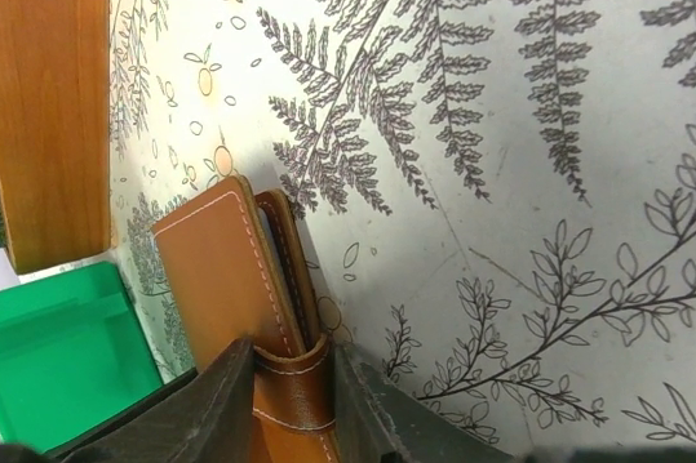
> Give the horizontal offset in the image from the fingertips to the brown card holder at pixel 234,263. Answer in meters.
left by 0.017 meters
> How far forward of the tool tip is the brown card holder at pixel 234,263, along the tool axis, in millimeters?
about 25 millimeters
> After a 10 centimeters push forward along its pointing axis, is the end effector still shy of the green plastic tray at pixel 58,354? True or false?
false
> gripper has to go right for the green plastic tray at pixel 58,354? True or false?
false
